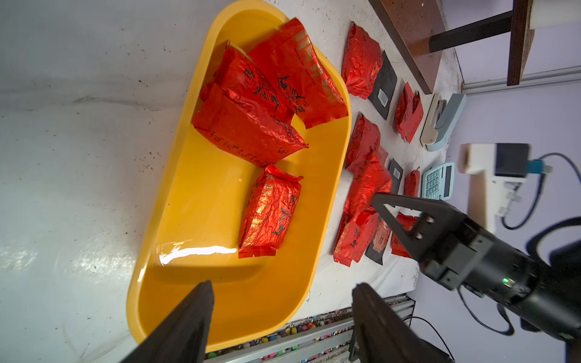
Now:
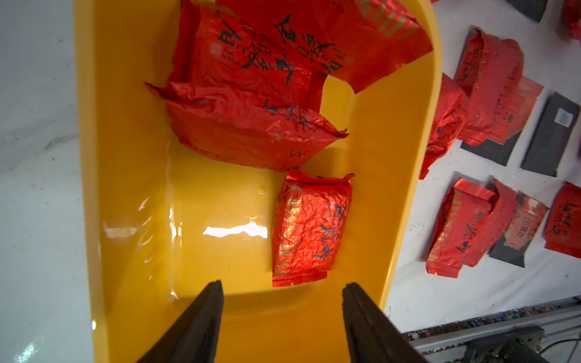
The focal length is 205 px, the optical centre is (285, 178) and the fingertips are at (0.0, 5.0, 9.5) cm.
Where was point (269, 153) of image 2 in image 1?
[265, 147]
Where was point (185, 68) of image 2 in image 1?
[220, 82]
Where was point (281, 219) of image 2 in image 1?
[257, 199]
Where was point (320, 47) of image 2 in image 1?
[297, 97]
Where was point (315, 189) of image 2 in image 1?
[281, 181]
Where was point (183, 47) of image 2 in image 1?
[221, 70]
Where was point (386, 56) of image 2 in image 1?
[327, 112]
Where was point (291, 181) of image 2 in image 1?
[267, 173]
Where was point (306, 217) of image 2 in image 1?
[273, 200]
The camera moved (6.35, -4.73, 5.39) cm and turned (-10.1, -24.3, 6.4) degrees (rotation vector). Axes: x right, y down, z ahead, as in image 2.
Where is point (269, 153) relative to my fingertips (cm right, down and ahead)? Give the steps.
In image 1: (265, 147)
Lens distortion: small
With the camera's turn undone = (265, 147) rotated by (10.1, 24.3, -6.4) degrees = (350, 103)
Parallax in x = 350 − 269 = 81 px
Pixels from centre = 350 − 285 = 65 px
Depth = (focal length × move right − pixels from centre × move ahead) ÷ parallax = (205 × 6.35 − 65 × 5.39) ÷ 81 = (1301.75 − 350.35) ÷ 81 = 951.4 ÷ 81 = 11.7 cm
Right of the camera = (x − centre x) × depth ÷ focal length = (269 − 285) × 11.7 ÷ 205 = -0.9 cm
Down from the camera = (y − centre y) × depth ÷ focal length = (153 − 178) × 11.7 ÷ 205 = -1.4 cm
Offset = (right, down, depth) − fingertips = (-0.9, -1.4, 11.7) − (0.0, 5.0, 9.5) = (-0.9, -6.4, 2.2) cm
Between the fingers? no
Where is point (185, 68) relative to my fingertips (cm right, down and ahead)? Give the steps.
In image 1: (220, 82)
Lens distortion: small
With the camera's turn undone = (220, 82) rotated by (10.1, 24.3, -6.4) degrees = (294, 44)
Parallax in x = 294 − 185 = 109 px
Pixels from centre = 294 − 285 = 9 px
Depth = (focal length × move right − pixels from centre × move ahead) ÷ parallax = (205 × 6.35 − 9 × 5.39) ÷ 109 = (1301.75 − 48.51) ÷ 109 = 1253.24 ÷ 109 = 11.5 cm
Right of the camera ≈ -5.6 cm
Down from the camera ≈ -5.8 cm
Offset = (right, down, depth) − fingertips = (-5.6, -5.8, 11.5) − (0.0, 5.0, 9.5) = (-5.6, -10.8, 2.0) cm
Between the fingers? no
